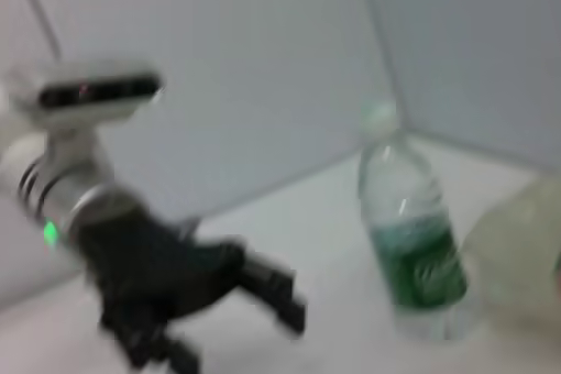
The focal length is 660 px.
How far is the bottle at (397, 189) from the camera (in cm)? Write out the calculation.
Physical size ≈ 17.4 cm
Endpoints: (374, 109), (440, 338)
Size in pixels = √((440 - 374)² + (338 - 109)²) = 238 px
Distance = focal length · physical size / size in pixels = 660 · 17.4 / 238 = 48.3 cm
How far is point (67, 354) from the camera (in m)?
0.64
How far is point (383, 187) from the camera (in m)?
0.46
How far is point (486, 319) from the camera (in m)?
0.49
